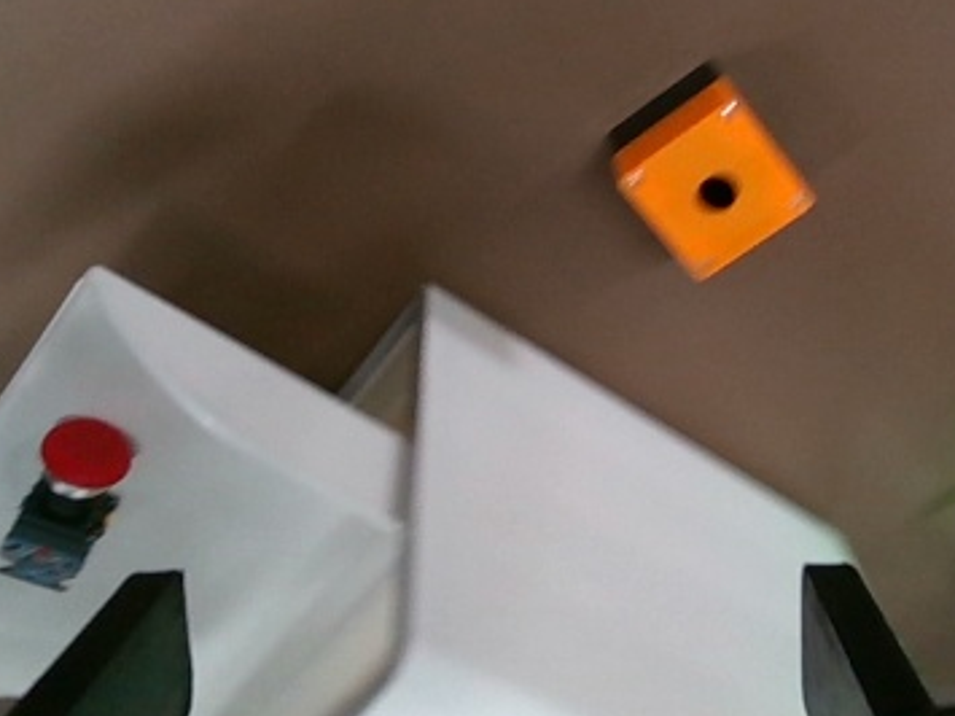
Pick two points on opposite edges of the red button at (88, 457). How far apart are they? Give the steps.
True size ≈ 3.1 cm
Edges: (88, 418), (88, 488)
Size in the image = 488 - 418 = 70 px
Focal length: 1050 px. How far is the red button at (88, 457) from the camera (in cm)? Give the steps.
Depth = focal length * true size / size in the image = 1050 * 3.1 / 70 = 46.5 cm
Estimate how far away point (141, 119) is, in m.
0.578
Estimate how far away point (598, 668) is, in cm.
45.8
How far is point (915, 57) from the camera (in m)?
0.587
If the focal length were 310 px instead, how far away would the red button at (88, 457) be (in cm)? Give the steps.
Depth = focal length * true size / size in the image = 310 * 3.1 / 70 = 13.7 cm
